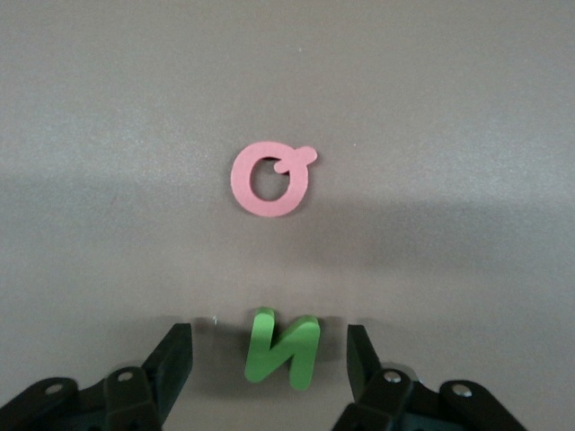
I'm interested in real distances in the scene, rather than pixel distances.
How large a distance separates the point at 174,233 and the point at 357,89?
10.4 cm

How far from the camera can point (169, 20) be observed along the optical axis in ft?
0.493

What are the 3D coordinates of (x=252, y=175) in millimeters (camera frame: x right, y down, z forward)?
(-17, -19, 153)

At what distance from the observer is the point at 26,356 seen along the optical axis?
0.161m

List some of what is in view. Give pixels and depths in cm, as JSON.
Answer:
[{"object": "pink letter", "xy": [270, 180], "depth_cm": 15.5}, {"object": "small chunky green letter", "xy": [283, 346], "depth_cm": 15.3}]

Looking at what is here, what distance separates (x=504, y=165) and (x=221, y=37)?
13.8 cm

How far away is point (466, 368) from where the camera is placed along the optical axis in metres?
0.163

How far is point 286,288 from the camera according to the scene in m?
0.160

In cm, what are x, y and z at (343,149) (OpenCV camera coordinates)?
(2.4, -3.1, 15.5)

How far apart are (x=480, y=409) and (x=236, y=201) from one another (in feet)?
0.378

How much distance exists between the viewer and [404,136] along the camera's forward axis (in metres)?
0.155

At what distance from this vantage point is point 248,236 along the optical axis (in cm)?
15.8

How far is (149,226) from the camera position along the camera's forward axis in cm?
15.7

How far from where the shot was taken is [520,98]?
0.503 feet

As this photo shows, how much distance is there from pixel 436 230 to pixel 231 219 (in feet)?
0.305
